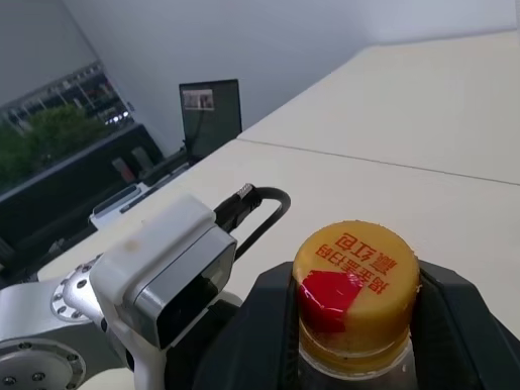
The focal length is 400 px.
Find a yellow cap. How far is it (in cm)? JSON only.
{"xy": [355, 281], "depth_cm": 8.3}
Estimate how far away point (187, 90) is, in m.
1.05
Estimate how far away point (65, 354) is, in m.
0.22
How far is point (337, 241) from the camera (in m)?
0.09
